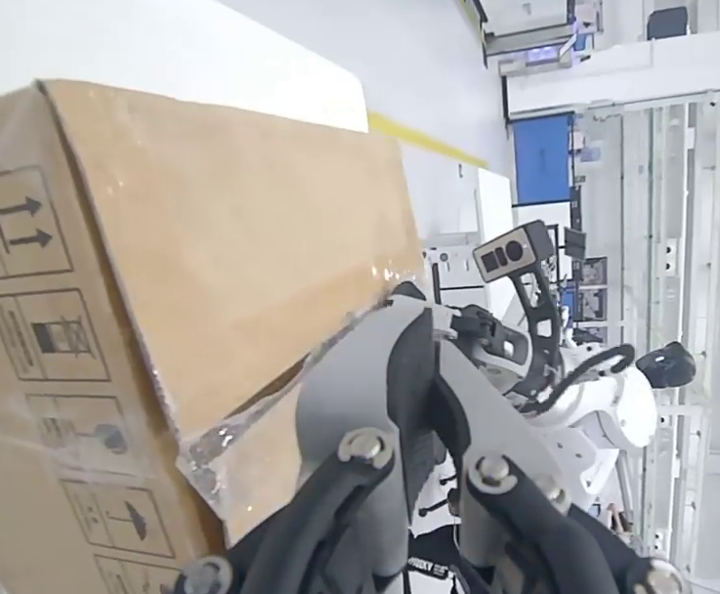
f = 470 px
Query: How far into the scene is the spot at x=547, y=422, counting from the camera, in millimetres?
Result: 388 millimetres.
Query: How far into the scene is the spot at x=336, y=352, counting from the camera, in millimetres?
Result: 110 millimetres.
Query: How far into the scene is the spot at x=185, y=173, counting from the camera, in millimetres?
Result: 190 millimetres.
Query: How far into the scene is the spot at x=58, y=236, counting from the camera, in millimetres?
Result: 160 millimetres.
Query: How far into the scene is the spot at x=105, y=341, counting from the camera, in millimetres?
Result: 165 millimetres.
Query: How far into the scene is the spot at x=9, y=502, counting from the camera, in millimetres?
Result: 219 millimetres.
